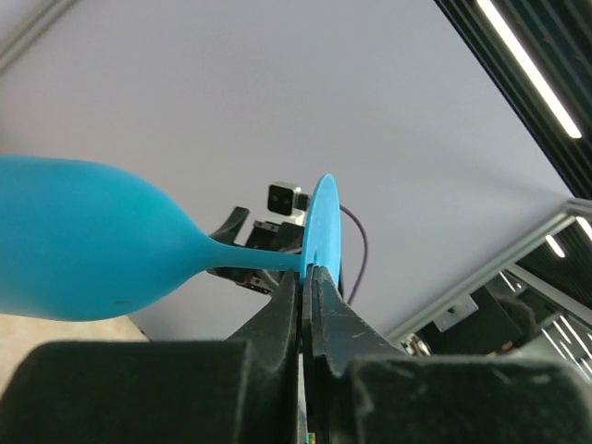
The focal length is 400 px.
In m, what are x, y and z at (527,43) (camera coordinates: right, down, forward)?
(1.459, -1.127, 2.447)

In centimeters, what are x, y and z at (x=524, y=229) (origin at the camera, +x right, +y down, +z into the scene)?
(50.7, 1.7, 86.4)

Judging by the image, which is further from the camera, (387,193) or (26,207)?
(387,193)

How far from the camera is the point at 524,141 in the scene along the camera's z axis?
2.713 ft

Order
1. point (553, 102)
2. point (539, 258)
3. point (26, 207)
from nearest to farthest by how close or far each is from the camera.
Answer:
point (26, 207), point (553, 102), point (539, 258)

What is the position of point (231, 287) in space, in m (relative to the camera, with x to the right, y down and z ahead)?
(-0.152, 0.155, 0.954)

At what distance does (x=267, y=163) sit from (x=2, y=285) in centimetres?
77.4

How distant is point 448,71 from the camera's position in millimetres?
813

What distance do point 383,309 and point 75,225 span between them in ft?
2.835

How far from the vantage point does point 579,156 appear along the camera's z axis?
108.92 inches

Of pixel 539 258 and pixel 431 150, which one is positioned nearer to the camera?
pixel 431 150

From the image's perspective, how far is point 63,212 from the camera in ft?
0.424

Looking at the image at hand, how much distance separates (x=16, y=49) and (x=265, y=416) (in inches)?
42.80

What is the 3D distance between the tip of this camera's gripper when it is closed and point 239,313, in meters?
0.851

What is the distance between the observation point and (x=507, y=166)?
839mm

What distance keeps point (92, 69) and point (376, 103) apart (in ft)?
2.048

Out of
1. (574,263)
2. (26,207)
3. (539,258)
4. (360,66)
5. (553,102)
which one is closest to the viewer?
(26,207)

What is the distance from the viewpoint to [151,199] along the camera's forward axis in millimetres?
143

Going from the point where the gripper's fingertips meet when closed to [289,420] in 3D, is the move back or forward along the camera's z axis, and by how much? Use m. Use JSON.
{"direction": "back", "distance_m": 0.093}

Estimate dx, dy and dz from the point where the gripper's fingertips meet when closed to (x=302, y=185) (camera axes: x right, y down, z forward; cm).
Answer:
(0.9, -10.0, 73.7)

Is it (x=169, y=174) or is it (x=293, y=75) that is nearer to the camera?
(x=293, y=75)

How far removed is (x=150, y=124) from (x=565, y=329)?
4.993 m

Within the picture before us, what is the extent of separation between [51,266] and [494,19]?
3110mm

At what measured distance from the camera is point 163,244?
0.141m

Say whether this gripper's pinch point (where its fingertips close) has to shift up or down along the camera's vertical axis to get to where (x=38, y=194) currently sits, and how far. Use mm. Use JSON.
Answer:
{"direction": "up", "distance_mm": 28}

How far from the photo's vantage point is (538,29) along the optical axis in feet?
7.487

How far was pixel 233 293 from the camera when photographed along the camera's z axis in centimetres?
95.6
